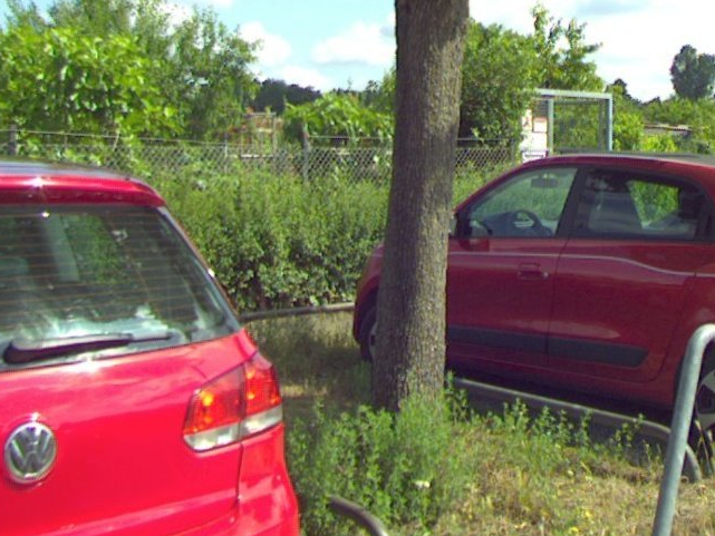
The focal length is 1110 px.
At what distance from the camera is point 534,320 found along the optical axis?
660 centimetres

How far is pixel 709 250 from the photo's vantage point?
5.81 m

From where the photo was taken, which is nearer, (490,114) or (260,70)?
(490,114)

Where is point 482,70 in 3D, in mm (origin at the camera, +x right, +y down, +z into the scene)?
(1603, -2442, 14055)

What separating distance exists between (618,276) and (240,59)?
11568 millimetres

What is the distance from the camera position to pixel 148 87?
1584 cm

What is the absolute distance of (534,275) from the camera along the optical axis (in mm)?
6599

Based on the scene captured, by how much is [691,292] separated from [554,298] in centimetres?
89

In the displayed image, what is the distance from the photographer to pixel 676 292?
5.88m

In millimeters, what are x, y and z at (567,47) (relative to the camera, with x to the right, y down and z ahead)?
(4238, -4306, 22111)

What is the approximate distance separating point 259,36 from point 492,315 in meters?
11.1

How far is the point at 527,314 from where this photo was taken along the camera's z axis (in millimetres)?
6657

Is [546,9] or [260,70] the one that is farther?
[546,9]

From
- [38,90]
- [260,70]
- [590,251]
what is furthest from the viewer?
[260,70]

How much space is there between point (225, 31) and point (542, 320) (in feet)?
37.8

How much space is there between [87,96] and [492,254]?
24.6 ft

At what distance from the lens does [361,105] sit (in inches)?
521

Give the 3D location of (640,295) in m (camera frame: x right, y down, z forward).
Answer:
(1.53, 0.14, 6.04)

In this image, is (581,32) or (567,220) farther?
(581,32)

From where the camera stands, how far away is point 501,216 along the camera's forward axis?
7.00m

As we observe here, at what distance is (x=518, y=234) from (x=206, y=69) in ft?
35.5

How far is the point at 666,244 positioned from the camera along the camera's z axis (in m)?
6.01

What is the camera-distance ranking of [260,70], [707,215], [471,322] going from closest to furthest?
[707,215] → [471,322] → [260,70]
